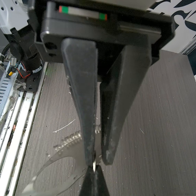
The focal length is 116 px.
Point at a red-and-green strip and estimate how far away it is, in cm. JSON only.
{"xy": [82, 12], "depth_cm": 7.1}
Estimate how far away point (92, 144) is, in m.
0.083
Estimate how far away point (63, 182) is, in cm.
31.9
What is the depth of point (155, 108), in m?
0.477
